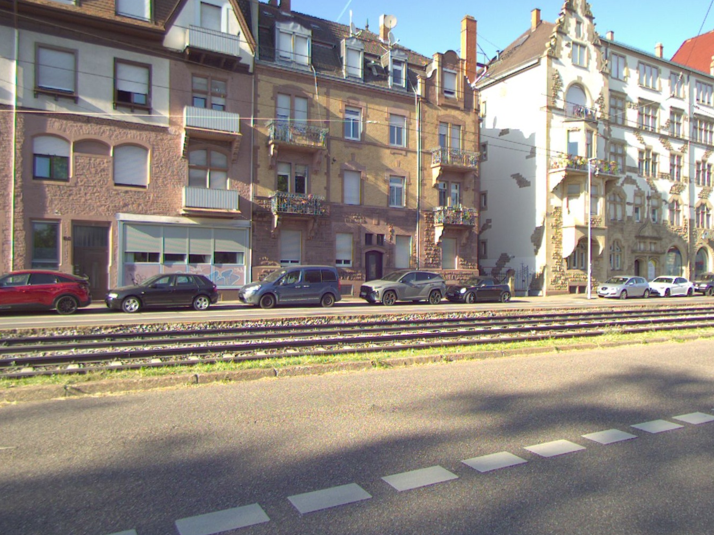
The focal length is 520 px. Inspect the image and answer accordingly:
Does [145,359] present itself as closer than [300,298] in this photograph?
Yes

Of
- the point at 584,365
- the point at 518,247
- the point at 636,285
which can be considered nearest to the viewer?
the point at 584,365

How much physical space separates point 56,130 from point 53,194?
2.63 metres

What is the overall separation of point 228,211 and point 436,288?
424 inches

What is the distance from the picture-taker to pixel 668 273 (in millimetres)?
36690

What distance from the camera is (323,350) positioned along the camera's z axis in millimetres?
9632

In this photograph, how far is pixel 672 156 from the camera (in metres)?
43.9

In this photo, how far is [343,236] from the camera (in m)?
29.2

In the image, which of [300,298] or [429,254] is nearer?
[300,298]

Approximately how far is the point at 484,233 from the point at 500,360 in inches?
1350

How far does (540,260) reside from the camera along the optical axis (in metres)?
36.1

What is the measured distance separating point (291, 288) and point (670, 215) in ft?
120

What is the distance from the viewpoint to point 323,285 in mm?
23082

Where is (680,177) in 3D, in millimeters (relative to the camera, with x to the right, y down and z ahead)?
(27749, -7480, 44253)

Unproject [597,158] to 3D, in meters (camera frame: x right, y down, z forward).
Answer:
(17.10, -7.49, 36.83)

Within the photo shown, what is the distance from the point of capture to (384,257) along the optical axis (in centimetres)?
3027

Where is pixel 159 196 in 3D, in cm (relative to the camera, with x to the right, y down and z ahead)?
(-910, -318, 2450)

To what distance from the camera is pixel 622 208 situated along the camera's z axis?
40564mm

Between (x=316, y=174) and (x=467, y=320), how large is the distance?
15228mm

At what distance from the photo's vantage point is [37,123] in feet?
72.9

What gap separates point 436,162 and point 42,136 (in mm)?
19815

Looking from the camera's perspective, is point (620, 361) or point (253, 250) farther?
point (253, 250)

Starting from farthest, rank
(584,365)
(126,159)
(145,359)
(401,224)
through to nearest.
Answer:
(401,224), (126,159), (145,359), (584,365)
